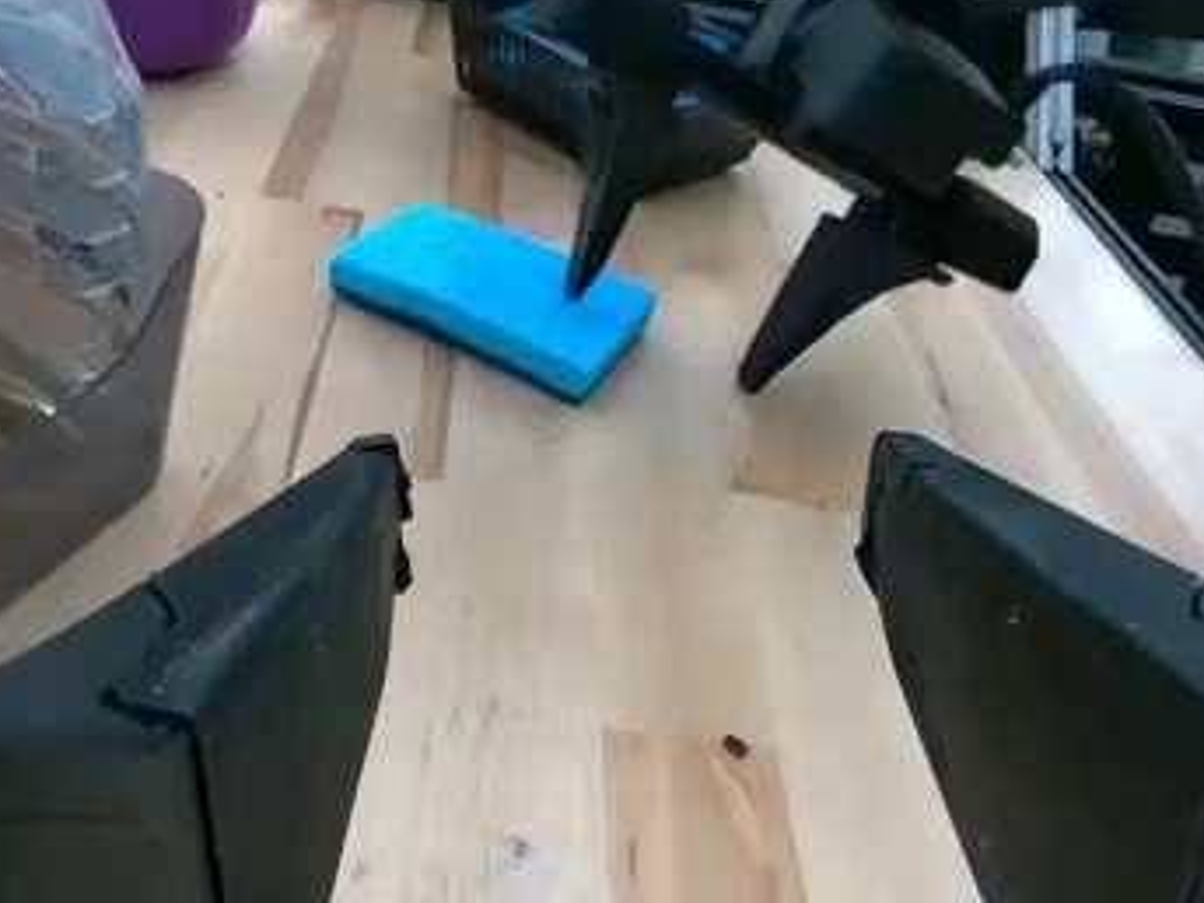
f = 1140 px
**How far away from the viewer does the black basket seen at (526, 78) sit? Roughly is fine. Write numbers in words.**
Five hundred thirty-eight millimetres.

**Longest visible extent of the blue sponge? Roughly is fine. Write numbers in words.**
One hundred seven millimetres.

